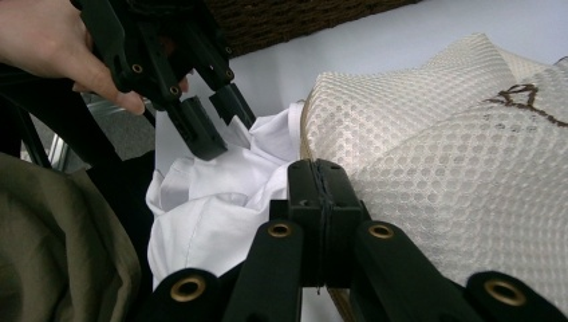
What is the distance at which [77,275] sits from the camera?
299mm

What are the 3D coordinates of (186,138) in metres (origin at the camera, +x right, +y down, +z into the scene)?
(-0.062, -0.014, 0.187)

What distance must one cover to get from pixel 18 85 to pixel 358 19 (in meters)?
0.459

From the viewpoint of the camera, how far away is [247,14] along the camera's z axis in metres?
0.302

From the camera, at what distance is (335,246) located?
0.265 feet

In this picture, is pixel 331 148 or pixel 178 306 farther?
pixel 331 148

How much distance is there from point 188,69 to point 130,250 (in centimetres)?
24.4

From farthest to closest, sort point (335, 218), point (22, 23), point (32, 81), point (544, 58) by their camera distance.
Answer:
point (32, 81) → point (544, 58) → point (22, 23) → point (335, 218)

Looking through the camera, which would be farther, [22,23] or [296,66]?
[296,66]

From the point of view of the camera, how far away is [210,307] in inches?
2.09

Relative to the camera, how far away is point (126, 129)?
1225 mm

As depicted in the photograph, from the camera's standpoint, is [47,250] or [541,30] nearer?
[541,30]

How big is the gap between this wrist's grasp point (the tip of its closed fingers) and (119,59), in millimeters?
131

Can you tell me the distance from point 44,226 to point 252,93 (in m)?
0.270

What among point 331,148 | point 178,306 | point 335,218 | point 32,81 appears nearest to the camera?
point 178,306

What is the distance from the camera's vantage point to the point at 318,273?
8.2cm

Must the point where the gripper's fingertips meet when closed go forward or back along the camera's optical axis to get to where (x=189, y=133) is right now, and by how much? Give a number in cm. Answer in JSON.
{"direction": "forward", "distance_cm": 7.2}

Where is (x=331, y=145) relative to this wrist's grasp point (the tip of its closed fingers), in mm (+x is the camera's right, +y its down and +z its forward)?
(17, -15, 48)

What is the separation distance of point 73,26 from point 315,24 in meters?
0.233

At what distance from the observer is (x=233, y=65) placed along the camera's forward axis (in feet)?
1.114

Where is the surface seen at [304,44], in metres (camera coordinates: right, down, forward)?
(0.024, -0.133, 0.334)

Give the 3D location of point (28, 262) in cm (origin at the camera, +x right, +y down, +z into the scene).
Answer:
(-26.0, 10.4, 29.5)

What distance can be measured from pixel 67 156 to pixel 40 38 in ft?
4.103

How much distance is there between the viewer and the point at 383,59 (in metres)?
0.300

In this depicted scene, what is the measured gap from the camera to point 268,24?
1.042 ft

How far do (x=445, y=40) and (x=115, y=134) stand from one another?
1275 millimetres

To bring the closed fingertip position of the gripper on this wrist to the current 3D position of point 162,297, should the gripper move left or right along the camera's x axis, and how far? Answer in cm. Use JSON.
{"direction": "left", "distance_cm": 3.1}
